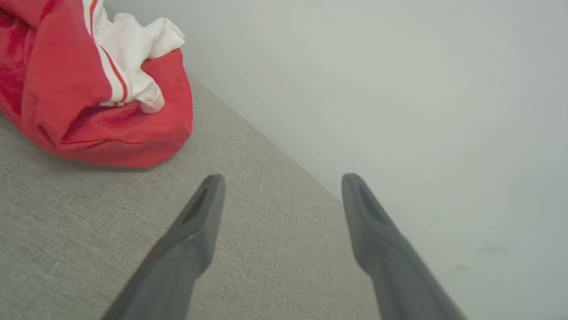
Comparing point (x=129, y=68) and point (x=562, y=172), the more distant object is point (x=562, y=172).
The camera depth at point (x=460, y=222) is 73.3 cm.
Comparing how far point (x=436, y=255) and point (x=190, y=23) are from the camera, the nearer is point (x=190, y=23).
From the look of it, point (x=348, y=23) is 52.9 cm from the camera.
Point (x=426, y=52) sits 53.9 cm from the camera.
The direct distance between point (x=129, y=68) and point (x=436, y=255) works out to 84.9 cm.
